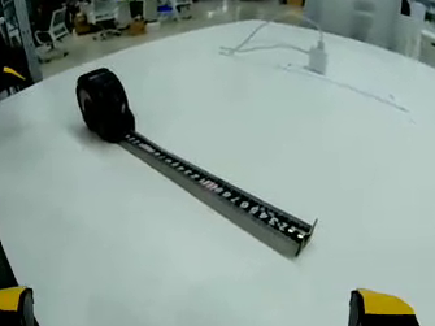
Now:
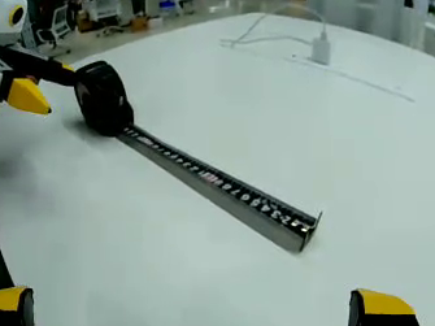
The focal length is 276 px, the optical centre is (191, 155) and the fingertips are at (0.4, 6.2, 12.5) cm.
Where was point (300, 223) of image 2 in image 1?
[296, 229]
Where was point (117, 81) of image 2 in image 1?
[119, 88]
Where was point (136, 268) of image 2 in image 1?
[139, 270]
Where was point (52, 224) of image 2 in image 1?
[53, 227]
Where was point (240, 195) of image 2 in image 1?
[240, 202]
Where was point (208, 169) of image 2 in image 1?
[208, 177]
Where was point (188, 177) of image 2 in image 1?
[190, 184]
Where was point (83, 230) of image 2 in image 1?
[86, 233]
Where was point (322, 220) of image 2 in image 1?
[317, 226]
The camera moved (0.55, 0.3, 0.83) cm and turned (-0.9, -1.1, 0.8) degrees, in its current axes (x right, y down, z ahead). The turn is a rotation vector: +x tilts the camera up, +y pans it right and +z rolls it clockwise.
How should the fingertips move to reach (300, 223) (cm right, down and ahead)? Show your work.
Same point in image 1: (296, 229)
Lens distortion: too large to triangulate
Depth by eye ≈ 18.9 cm
Right of the camera ≈ 8.1 cm
Down from the camera ≈ 5.0 cm
From the fingertips = (right, down, depth) - fingertips = (8.1, 5.0, 18.9) - (0.4, 6.2, 12.5) = (7.7, -1.2, 6.4) cm
Would closing now pinch that exact spot? no
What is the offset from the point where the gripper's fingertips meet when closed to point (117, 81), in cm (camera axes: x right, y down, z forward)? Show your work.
Same point in image 1: (119, 88)
Lens distortion: small
Without the rotation = (119, 88) rotated by (0.9, 1.1, -0.8) degrees = (123, 85)
Parallax in x = 123 - 117 = 6 px, too small to triangulate
Depth by eye ≈ 31.7 cm
Right of the camera ≈ -9.0 cm
Down from the camera ≈ -9.0 cm
From the fingertips = (right, down, depth) - fingertips = (-9.0, -9.0, 31.7) - (0.4, 6.2, 12.5) = (-9.4, -15.2, 19.2) cm
Would closing now pinch that exact spot? no
